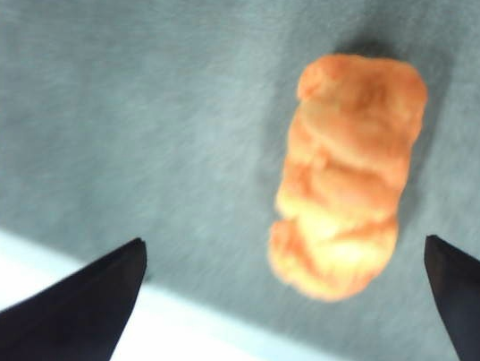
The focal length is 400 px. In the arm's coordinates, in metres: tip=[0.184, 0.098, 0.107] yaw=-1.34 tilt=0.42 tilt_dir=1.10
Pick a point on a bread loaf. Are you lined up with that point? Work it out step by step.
Bread loaf: at (349, 174)
Where the gripper would land: (323, 212)
Error right in the image ≈ 0.010 m
Error up in the image ≈ 0.016 m
Image right, in the arm's axes = (cos(yaw), sin(yaw)) = (cos(-1.34), sin(-1.34)) = (0.229, -0.973)
Image up, in the arm's axes = (-sin(yaw), cos(yaw)) = (0.973, 0.229)
Move = error right * image right + error up * image up = 0.010 * (0.229, -0.973) + 0.016 * (0.973, 0.229) = (0.018, -0.006) m
New position = tip + move = (0.184, 0.098) + (0.018, -0.006) = (0.202, 0.092) m
Distance to move = sqrt(0.018^2 + (-0.006)^2) = 0.019 m
Lined up (within 0.02 m)? 0.019 < 0.02, so yes
